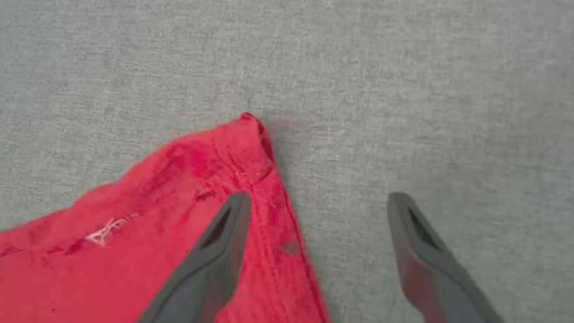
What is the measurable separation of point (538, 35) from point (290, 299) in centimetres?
15.1

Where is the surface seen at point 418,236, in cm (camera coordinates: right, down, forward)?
(3.3, 1.9, 8.4)

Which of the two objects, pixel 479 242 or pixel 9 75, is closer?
pixel 479 242

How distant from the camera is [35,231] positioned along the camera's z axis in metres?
0.162

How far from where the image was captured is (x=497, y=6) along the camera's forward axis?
146mm

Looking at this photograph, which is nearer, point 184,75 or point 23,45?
point 184,75

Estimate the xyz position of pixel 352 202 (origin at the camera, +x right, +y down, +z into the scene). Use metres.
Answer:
(0.026, 0.017, 0.139)

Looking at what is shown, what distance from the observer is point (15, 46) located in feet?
0.646

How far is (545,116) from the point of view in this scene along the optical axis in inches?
5.15

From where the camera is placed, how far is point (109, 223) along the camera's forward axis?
0.154m

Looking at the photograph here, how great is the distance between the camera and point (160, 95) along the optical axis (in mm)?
169

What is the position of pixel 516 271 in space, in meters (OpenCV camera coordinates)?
(0.087, 0.041, 0.121)

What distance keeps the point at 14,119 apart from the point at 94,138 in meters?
0.051

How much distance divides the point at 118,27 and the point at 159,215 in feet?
0.331

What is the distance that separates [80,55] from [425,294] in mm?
194

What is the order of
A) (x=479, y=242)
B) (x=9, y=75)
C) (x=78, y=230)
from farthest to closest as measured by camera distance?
(x=9, y=75), (x=78, y=230), (x=479, y=242)

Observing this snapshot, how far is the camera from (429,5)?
5.99 inches

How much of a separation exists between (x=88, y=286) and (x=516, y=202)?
18.2cm

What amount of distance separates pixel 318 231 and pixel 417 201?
41 mm

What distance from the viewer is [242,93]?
0.523 feet

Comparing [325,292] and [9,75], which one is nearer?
[325,292]

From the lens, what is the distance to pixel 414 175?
0.445ft

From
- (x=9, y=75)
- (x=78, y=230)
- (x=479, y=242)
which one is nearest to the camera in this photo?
(x=479, y=242)
